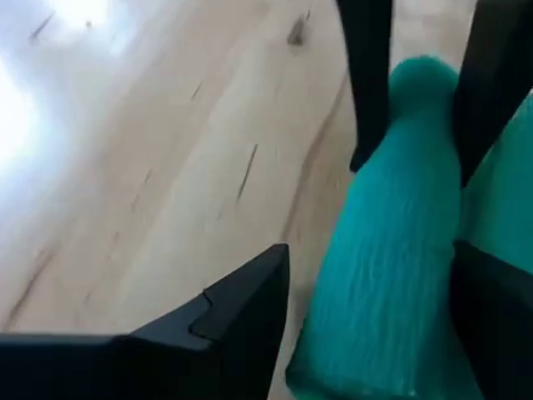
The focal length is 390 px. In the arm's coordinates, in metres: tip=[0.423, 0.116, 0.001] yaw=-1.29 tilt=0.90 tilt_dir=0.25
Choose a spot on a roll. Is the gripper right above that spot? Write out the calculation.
Roll: pixel (390, 297)
Spot straight below the gripper: (362, 259)
Gap right in the image ~ 0.004 m
Gap up in the image ~ -0.016 m
Image right, in the arm's axes = (cos(yaw), sin(yaw)) = (cos(-1.29), sin(-1.29)) = (0.277, -0.961)
Image up, in the arm's axes = (-sin(yaw), cos(yaw)) = (0.961, 0.277)
Move = gap right * image right + gap up * image up = 0.004 * (0.277, -0.961) + (-0.016) * (0.961, 0.277) = (-0.014, -0.008) m
New position = tip + move = (0.423, 0.116) + (-0.014, -0.008) = (0.409, 0.108) m
Length of the move = sqrt((-0.014)**2 + (-0.008)**2) = 0.016 m
Lined up (within 0.02 m)? 0.016 < 0.02, so yes
